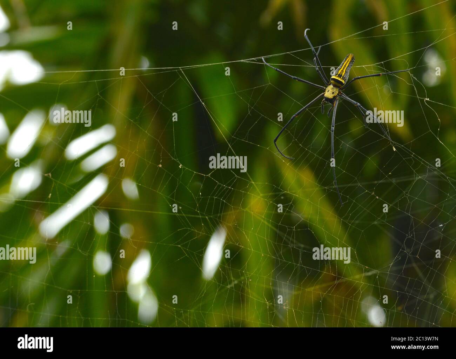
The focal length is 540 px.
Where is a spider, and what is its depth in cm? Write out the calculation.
Position in the image: (332, 97)
Edge pixels: (309, 28), (340, 202)
Size in the image = √((340 − 309)² + (202 − 28)²) = 177 px
Physical size ≈ 12.5 cm
Distance = focal length × physical size / size in the image = 540 × 12.5 / 177 = 38.1 cm
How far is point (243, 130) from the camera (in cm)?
40.4
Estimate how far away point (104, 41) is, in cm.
42.0
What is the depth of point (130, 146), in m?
0.403
